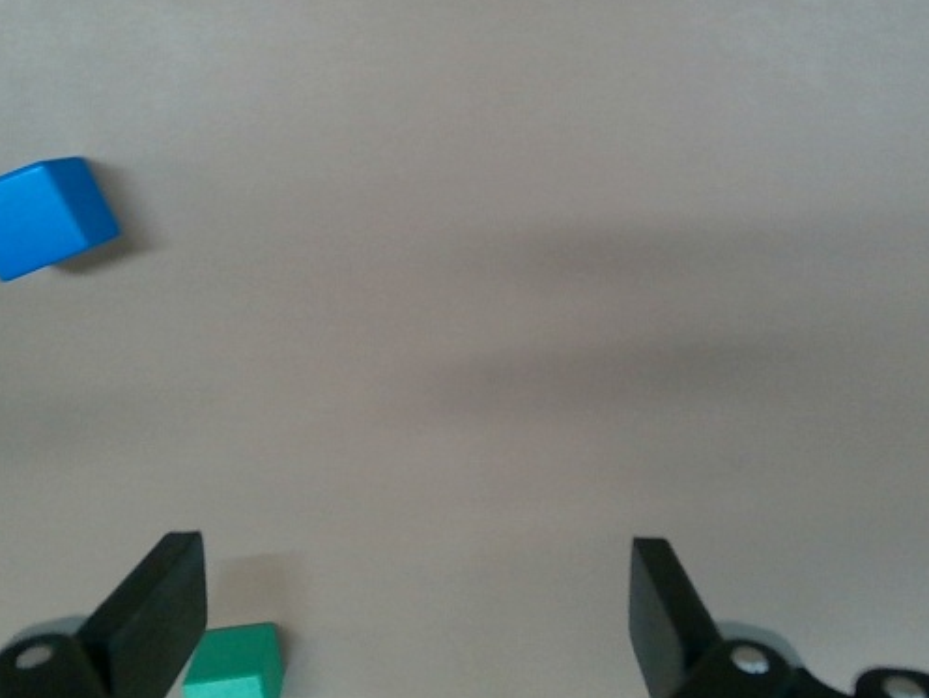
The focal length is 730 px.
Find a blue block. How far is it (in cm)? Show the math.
Pixel: (36, 214)
Endpoints: (19, 169), (57, 262)
Apparent size = √((57 - 19)² + (262 - 169)²) = 100 px
Physical size ≈ 5.0 cm
Distance from the camera = focal length · physical size / apparent size = 730 · 5.0 / 100 = 36.5 cm
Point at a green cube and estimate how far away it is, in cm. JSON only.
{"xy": [232, 682], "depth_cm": 44.8}
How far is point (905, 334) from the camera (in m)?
0.49
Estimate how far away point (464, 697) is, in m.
0.53
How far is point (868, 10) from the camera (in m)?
0.44
